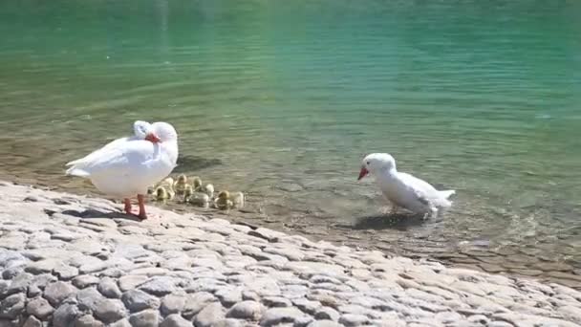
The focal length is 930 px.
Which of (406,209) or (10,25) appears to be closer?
(406,209)

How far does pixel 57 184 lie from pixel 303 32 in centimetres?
2952

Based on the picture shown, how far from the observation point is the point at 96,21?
51.2 m

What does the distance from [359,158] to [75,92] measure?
38.7 feet

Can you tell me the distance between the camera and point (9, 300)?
27.1 ft

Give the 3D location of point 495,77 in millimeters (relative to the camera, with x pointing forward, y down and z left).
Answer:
(27781, -2568, -6155)

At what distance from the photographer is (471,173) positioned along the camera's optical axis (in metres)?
15.5

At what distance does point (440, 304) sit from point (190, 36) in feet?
118

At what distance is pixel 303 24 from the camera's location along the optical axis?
48219mm

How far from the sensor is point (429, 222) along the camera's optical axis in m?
13.0

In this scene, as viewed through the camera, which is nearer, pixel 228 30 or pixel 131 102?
pixel 131 102

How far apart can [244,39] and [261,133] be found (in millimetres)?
21969

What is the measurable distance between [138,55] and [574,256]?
25992 millimetres

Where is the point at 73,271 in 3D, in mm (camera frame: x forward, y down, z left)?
(8414, 978, 1977)

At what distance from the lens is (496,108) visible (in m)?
22.2

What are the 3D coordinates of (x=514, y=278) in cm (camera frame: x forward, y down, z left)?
(1033, 129, -250)

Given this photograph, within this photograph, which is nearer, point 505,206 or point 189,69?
point 505,206

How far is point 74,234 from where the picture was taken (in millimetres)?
9492

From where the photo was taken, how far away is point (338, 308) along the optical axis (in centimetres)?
757

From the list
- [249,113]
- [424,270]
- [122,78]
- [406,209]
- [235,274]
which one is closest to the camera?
[235,274]

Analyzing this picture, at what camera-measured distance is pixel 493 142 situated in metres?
18.1

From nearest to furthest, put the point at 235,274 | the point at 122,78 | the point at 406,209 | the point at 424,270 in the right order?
the point at 235,274 → the point at 424,270 → the point at 406,209 → the point at 122,78

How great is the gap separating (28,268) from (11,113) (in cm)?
1451
